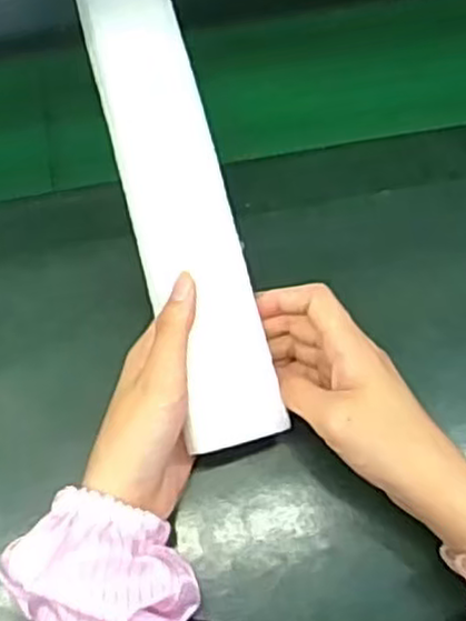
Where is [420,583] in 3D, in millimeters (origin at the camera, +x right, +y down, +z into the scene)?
(95, 138, 416)

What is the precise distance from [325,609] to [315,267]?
190 millimetres

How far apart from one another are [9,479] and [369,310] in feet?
0.77

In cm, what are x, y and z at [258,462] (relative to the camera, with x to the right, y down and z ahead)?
(1.4, 8.5, 44.2)

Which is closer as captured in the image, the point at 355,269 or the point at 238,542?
the point at 238,542

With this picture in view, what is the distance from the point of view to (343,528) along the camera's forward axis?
42.9 cm

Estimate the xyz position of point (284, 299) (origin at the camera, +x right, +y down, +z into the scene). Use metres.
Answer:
(0.028, -0.007, 0.420)

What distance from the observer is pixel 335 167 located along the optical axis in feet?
1.65

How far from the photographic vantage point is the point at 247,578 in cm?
42.0

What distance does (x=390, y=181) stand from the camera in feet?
1.65

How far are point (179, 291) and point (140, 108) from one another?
0.361ft

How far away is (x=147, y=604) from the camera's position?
0.35m

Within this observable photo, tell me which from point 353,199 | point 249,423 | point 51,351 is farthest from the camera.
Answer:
point 353,199

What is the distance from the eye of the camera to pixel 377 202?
499 mm

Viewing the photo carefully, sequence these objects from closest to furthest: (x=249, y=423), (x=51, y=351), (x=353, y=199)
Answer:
(x=249, y=423), (x=51, y=351), (x=353, y=199)

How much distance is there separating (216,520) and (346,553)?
71 millimetres

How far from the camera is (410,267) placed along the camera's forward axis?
487 mm

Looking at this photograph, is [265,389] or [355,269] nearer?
[265,389]

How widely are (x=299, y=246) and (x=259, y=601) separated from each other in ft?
0.67

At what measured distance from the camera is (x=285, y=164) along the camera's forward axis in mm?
497

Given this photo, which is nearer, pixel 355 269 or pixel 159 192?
pixel 159 192

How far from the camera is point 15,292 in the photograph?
18.28 inches

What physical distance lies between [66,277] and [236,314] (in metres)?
0.12
